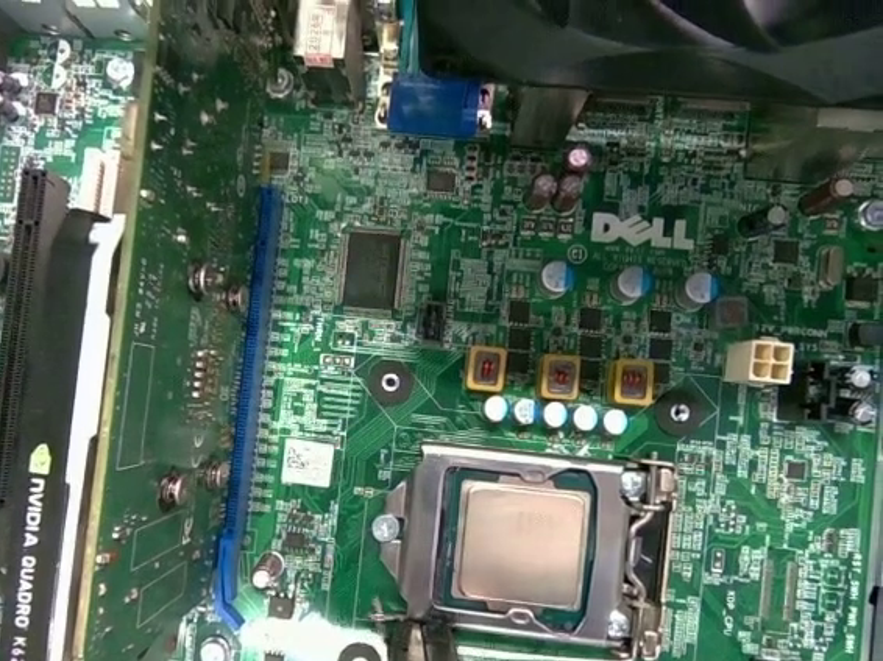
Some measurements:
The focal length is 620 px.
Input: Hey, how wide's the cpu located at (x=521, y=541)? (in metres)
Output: 0.03 metres
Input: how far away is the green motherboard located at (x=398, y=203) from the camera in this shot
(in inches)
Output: 7 inches
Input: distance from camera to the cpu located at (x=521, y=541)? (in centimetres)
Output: 16 centimetres
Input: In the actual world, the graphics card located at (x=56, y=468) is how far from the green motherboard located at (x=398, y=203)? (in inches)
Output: 4 inches
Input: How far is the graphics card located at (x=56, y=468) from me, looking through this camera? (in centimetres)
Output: 10 centimetres
